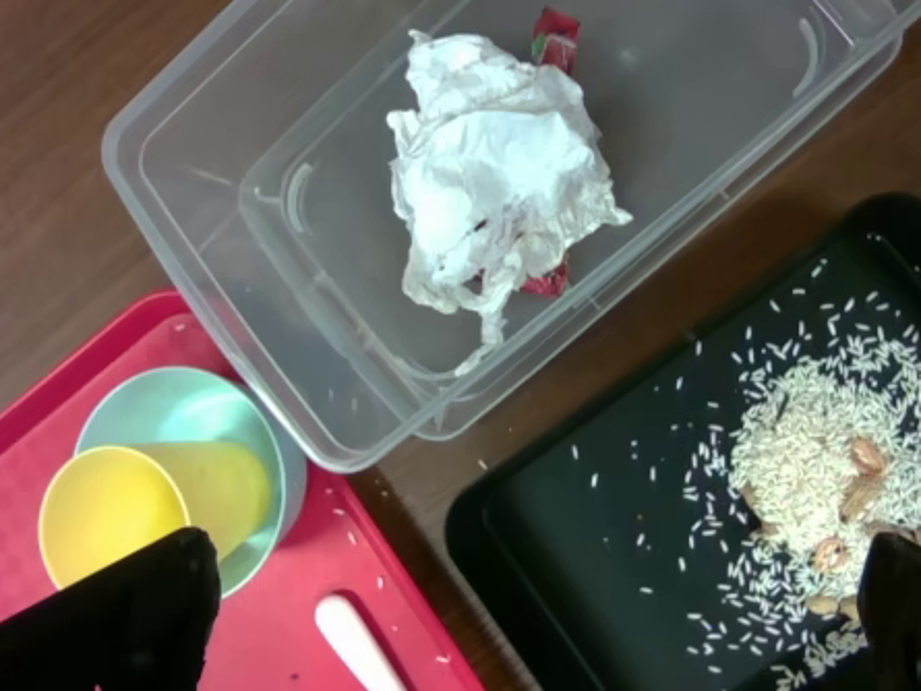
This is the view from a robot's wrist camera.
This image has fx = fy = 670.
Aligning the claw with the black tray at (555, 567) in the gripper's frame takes 8 millimetres right and 193 millimetres down.
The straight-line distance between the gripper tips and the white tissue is 241 millimetres.
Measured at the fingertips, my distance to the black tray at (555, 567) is 272 millimetres.
